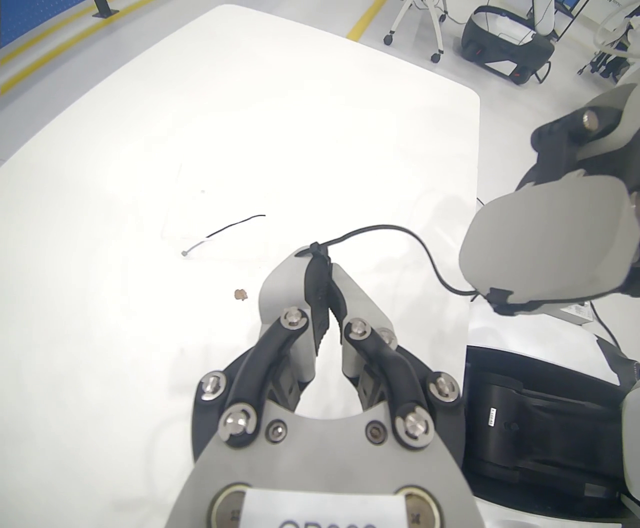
Q1. In three-dimensional space, how far apart are the brown crumb near 242,294 and the point at 506,77 in m? No need to be exact. Answer in a sentence.
A1. Taking depth into account, the brown crumb near 242,294 and the point at 506,77 are 2.66 meters apart.

Q2. Depth check: is the point at 255,97 in front of the brown crumb near 242,294 from the camera's point of view?
A2. No.

Q3. which one is more distant the point at 238,350 or the point at 506,77
Answer in a sentence.
A3. Seen from the camera, of the point at 238,350 and the point at 506,77 the further one is the point at 506,77.

